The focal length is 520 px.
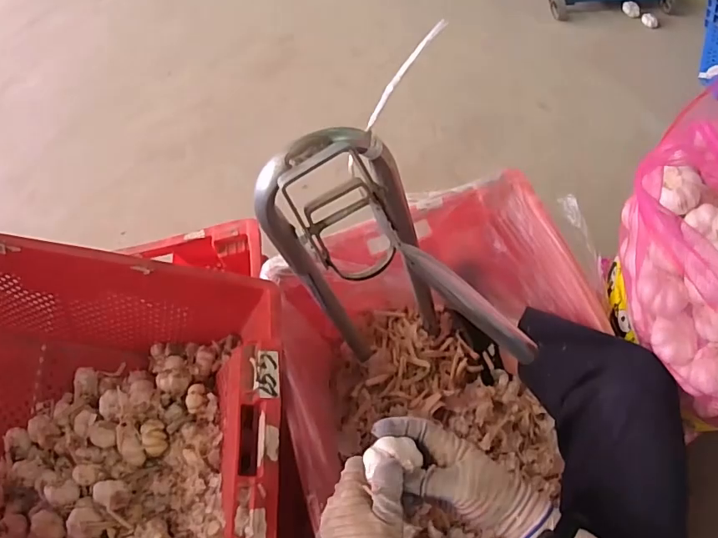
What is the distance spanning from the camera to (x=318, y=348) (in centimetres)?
75.8

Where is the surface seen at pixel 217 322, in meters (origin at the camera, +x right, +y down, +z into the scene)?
(-0.213, 0.082, 0.762)

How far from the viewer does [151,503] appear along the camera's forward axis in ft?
2.158

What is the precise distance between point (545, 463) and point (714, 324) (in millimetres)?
448

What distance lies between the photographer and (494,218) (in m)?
0.748

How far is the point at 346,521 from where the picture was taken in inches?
15.86

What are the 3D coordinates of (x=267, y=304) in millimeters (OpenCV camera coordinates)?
(-121, 47, 682)

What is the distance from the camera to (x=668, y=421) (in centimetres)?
42.1

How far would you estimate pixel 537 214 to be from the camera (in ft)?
2.377

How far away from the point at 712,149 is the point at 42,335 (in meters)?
1.042

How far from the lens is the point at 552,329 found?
721 mm

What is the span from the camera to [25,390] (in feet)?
2.513

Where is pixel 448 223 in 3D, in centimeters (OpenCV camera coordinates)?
(13.7, -7.0, 78.1)

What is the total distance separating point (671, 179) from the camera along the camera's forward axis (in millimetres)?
428
